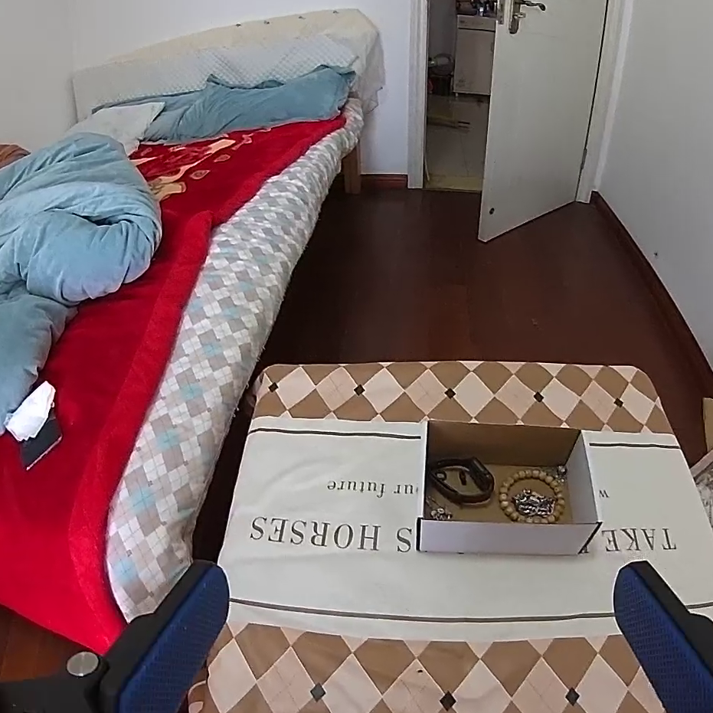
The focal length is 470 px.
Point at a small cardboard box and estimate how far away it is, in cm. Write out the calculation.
Location: (506, 450)
Opposite edges: (507, 554), (514, 425)
Apparent size = √((514 - 507)² + (554 - 425)²) = 129 px
Physical size ≈ 14.1 cm
Distance = focal length · physical size / apparent size = 470 · 14.1 / 129 = 51.4 cm
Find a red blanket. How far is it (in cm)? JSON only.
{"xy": [63, 499], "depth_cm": 43.1}
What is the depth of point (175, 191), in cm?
106.4
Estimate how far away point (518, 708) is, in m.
0.373
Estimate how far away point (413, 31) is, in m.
1.503
